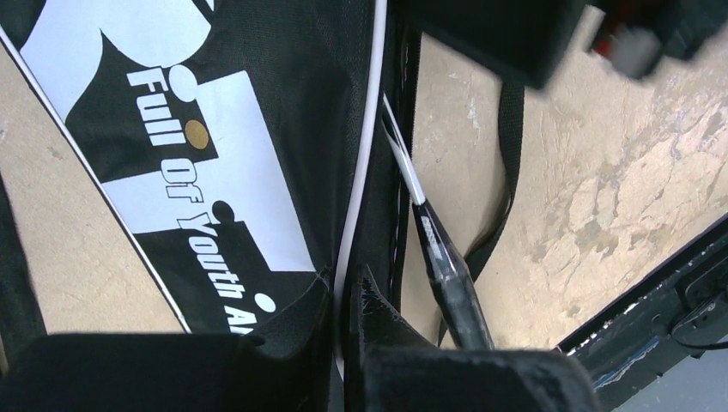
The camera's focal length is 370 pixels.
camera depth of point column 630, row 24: 84 mm
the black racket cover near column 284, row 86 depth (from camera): 190 mm
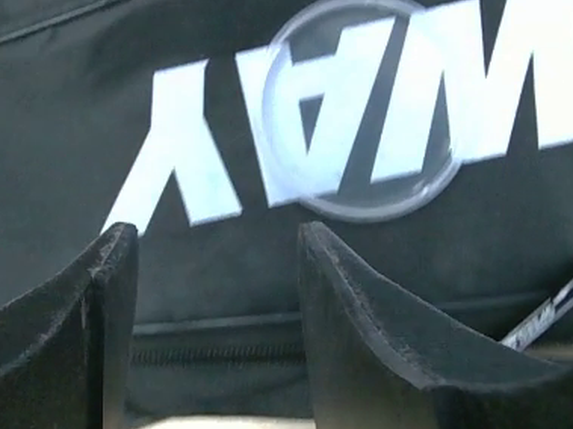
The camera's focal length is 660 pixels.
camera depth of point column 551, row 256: 205 mm
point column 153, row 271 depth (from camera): 200 mm
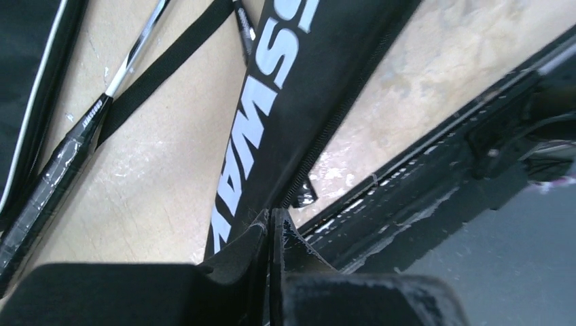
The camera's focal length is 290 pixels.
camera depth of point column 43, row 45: 246 mm
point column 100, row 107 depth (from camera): 258 mm
